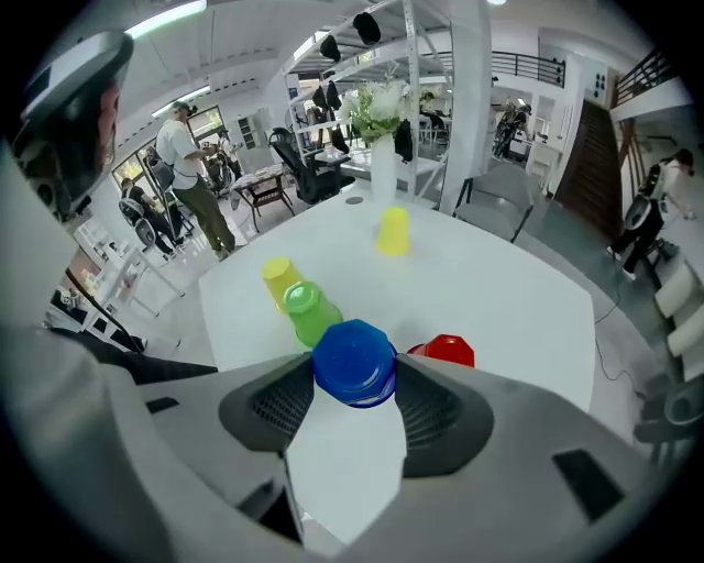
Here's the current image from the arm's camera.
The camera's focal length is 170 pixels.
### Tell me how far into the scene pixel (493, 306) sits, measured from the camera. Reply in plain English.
Roughly 0.218 m.

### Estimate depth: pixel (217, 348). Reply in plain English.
Maybe 0.217 m.

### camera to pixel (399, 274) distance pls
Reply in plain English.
Maybe 0.282 m.

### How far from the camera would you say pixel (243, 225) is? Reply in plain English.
2.120 m.

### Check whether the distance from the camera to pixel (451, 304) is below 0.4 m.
Yep.

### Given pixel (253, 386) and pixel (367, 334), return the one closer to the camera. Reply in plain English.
I'd say pixel (253, 386).

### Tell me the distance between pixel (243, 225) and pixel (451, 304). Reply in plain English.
Roughly 2.724 m.

